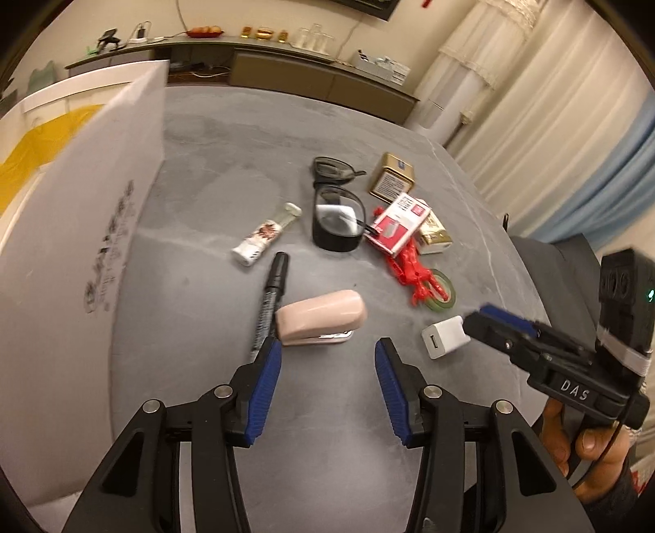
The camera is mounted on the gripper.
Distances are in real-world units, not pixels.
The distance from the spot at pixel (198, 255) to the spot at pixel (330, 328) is 12 centimeters.
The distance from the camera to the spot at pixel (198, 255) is 18 centimeters.
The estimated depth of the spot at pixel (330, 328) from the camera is 16 centimeters.
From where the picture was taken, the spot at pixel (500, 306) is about 30 centimeters away.
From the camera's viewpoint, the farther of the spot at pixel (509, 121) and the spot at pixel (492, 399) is the spot at pixel (509, 121).
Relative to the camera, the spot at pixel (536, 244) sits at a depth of 83 centimeters.
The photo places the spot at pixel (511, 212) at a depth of 127 centimeters.
